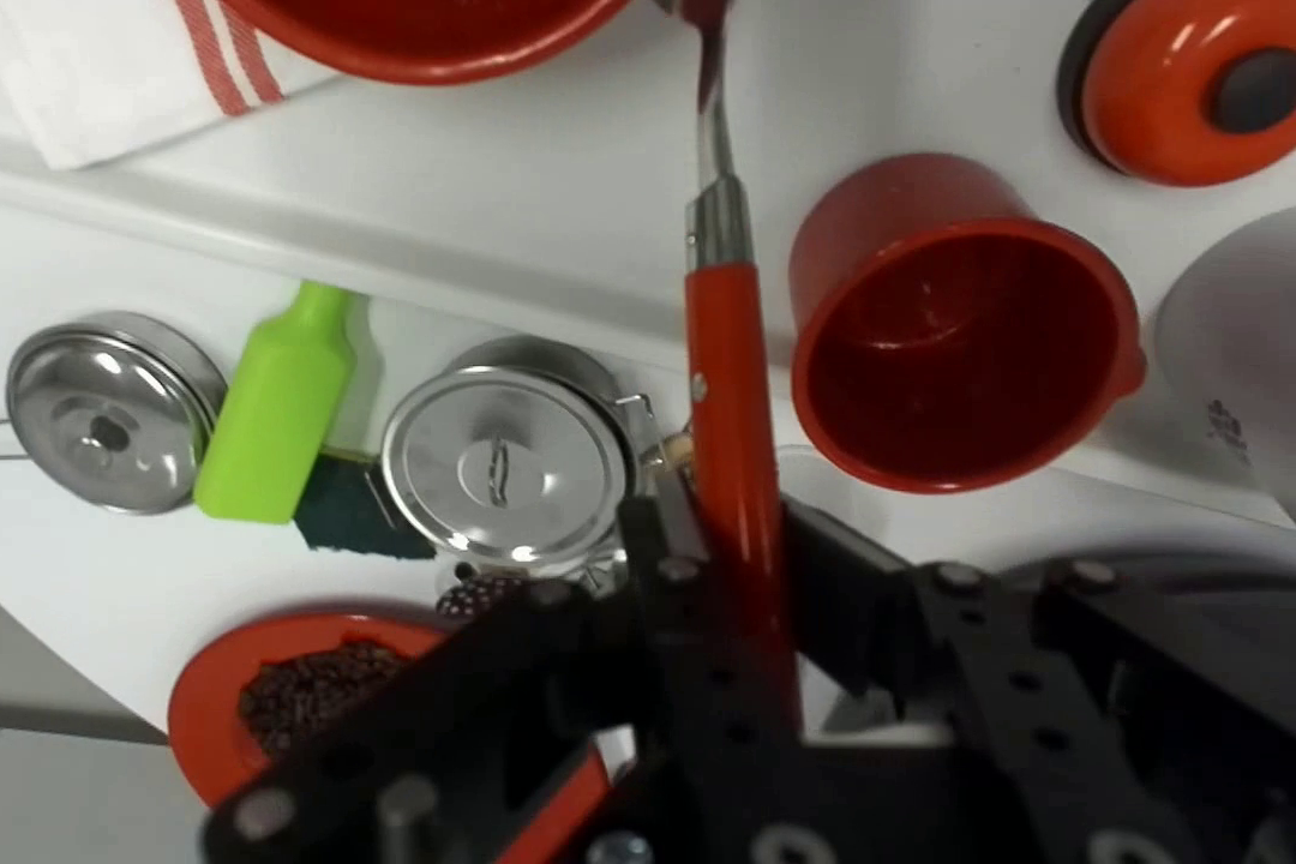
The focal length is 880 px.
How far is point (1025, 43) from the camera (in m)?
0.270
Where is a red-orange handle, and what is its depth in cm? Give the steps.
Pixel: (727, 358)
Opposite edges: (695, 460), (774, 452)
Size in the image = √((774 - 695)² + (460 - 452)²) = 79 px
Actual size ≈ 1.3 cm
Depth = focal length · actual size / size in the image = 880 · 1.3 / 79 = 14.5 cm
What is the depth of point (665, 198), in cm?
31.1
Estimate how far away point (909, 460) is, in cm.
27.0
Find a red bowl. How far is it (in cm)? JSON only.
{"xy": [391, 40], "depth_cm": 24.8}
